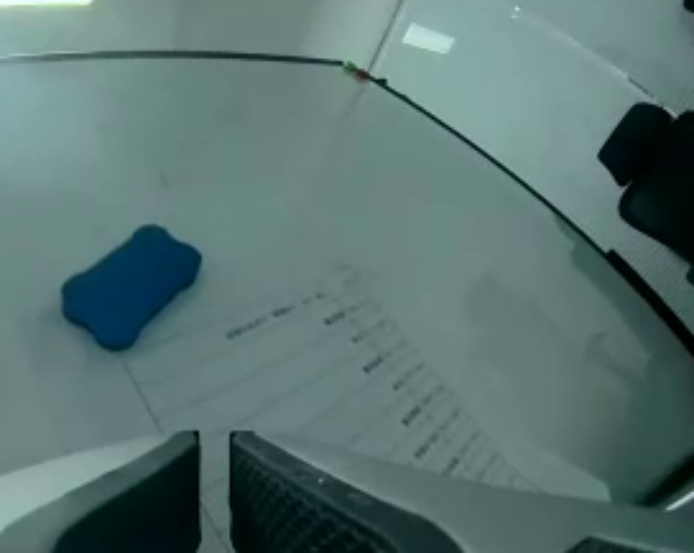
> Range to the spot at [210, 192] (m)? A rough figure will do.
From the viewpoint of this photo, the spot at [210, 192] is 0.27 m away.
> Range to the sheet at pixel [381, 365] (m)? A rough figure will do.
From the viewpoint of this photo, the sheet at pixel [381, 365] is 0.23 m away.
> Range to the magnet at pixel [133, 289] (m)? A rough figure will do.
From the viewpoint of this photo, the magnet at pixel [133, 289] is 0.17 m away.
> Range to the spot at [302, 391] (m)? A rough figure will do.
From the viewpoint of this photo, the spot at [302, 391] is 0.19 m away.
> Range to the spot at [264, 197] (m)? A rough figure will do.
From the viewpoint of this photo, the spot at [264, 197] is 0.30 m away.
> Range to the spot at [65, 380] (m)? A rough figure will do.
From the viewpoint of this photo, the spot at [65, 380] is 0.13 m away.
